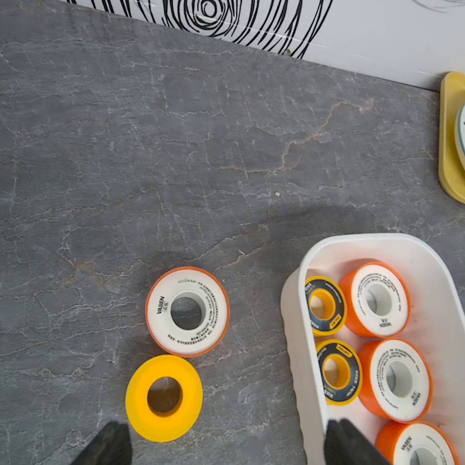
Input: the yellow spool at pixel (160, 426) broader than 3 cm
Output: yes
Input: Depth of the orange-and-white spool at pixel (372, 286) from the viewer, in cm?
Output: 31.6 cm
